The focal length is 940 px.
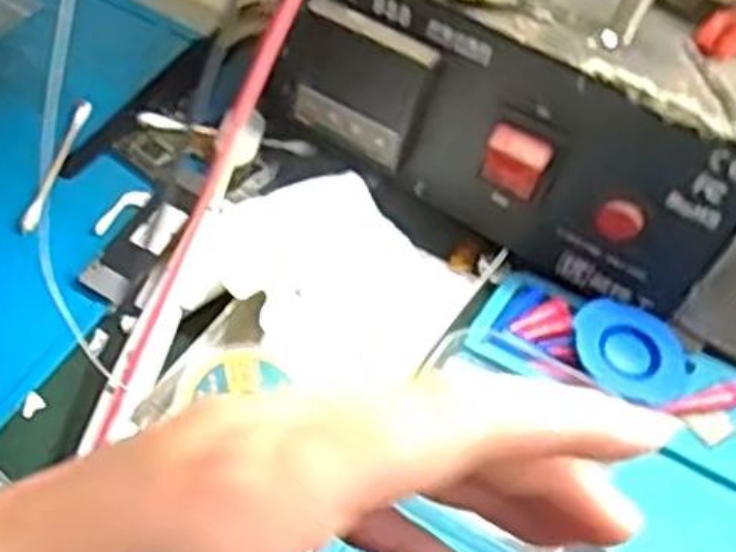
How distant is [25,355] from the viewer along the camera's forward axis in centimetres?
30.6

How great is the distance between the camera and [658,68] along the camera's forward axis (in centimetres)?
31.2

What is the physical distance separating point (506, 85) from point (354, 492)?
18.1 centimetres

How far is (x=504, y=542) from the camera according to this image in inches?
11.76

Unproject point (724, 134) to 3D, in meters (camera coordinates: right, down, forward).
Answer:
(0.090, -0.036, 0.300)

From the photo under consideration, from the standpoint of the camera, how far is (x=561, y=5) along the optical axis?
0.32m

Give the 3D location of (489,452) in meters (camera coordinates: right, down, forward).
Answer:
(0.021, 0.034, 0.191)

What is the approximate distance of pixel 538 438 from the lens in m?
0.19

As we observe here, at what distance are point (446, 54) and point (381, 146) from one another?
0.04 metres

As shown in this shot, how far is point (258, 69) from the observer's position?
260 millimetres

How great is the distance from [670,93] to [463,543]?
0.14m

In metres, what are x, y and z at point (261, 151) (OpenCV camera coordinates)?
(-0.044, -0.049, 0.384)

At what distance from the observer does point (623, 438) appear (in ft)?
0.68

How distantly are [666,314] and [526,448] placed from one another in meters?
0.17

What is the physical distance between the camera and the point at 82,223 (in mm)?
346

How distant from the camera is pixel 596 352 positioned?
1.097 ft
